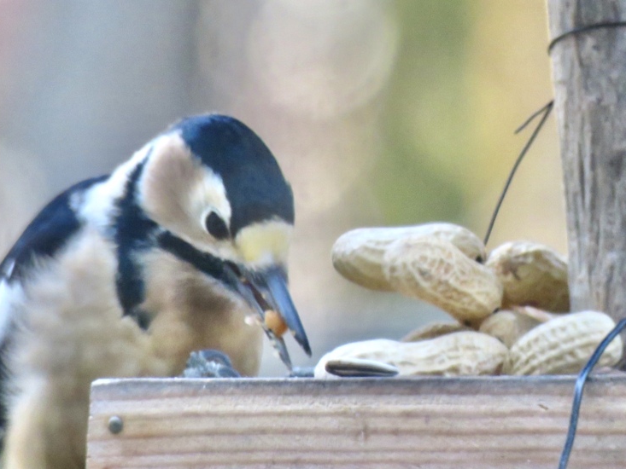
Question: Could you estimate how far the thin black wire at pixel (x=518, y=159) is from the camera? Measure in inches. Roughly is fine. Reply in plain English.
Answer: Measured from the camera, the thin black wire at pixel (x=518, y=159) is 20 in away.

Question: Where along the depth axis is the peanut in shell at pixel (x=424, y=356), counting from the camera? Measure in inches. Roughly is fine. Reply in plain English.
Answer: The photo places the peanut in shell at pixel (x=424, y=356) at a depth of 17 in.

Question: Based on this photo, what's the distance between the thin black wire at pixel (x=518, y=159) and the peanut in shell at pixel (x=424, y=356)? Measure in inches. Roughly is fine. Reply in plain English.
Answer: As the crow flies, the thin black wire at pixel (x=518, y=159) to the peanut in shell at pixel (x=424, y=356) is 4 in.

Question: Quick one: depth of the point at (x=344, y=403)? Measure in inches. Roughly is fine. Reply in plain English.
Answer: In camera coordinates, the point at (x=344, y=403) has a depth of 16 in.

